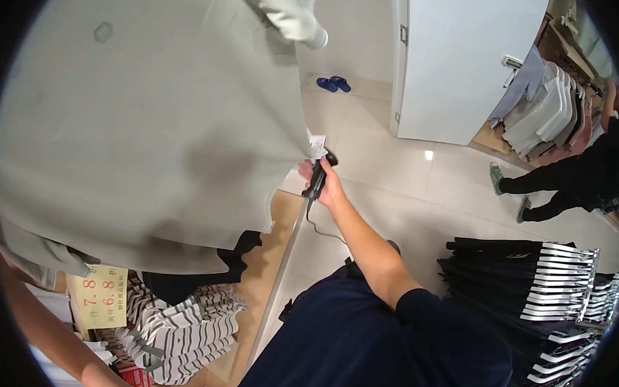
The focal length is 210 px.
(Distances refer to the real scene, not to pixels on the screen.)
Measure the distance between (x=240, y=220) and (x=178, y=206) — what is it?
0.188 meters

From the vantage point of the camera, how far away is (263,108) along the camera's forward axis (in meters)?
0.279

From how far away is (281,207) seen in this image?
1.722 metres

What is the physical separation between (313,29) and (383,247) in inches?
15.99

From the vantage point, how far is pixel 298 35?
0.139m

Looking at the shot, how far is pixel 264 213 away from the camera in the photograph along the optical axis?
48.9cm

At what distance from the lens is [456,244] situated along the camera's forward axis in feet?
4.087

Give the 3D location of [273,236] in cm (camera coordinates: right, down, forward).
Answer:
(-26.3, 31.2, 150.6)

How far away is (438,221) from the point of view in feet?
4.348

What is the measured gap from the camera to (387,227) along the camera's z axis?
140.9cm

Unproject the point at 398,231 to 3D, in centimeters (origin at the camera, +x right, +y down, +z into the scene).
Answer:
(62.2, 26.7, 137.8)

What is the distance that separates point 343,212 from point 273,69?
39.4 centimetres

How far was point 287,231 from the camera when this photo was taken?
156.4cm

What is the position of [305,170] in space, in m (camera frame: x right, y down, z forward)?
(-0.012, -0.067, 0.606)

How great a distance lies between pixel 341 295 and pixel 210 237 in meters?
0.298

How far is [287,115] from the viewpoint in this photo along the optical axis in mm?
307

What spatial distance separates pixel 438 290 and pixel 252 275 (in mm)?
1363
